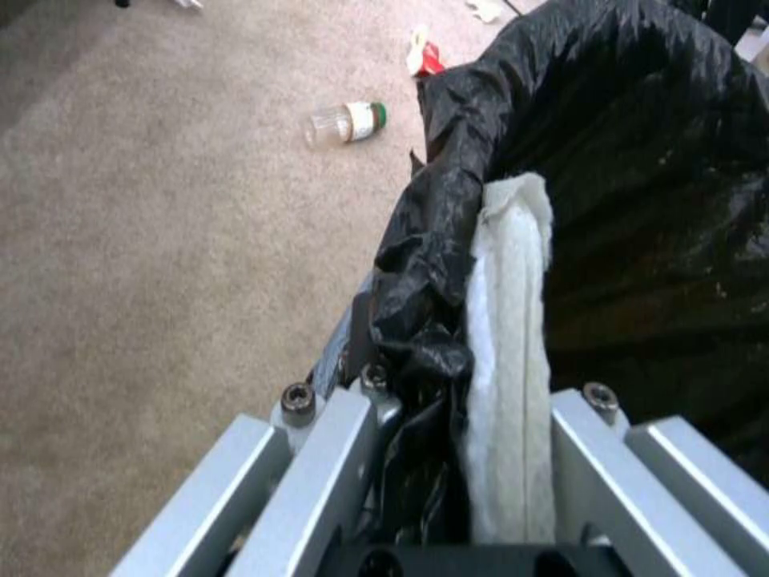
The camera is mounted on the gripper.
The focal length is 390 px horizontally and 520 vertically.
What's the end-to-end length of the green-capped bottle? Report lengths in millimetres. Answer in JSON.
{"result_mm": 162}
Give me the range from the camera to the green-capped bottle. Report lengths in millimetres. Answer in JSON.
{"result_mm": 733}
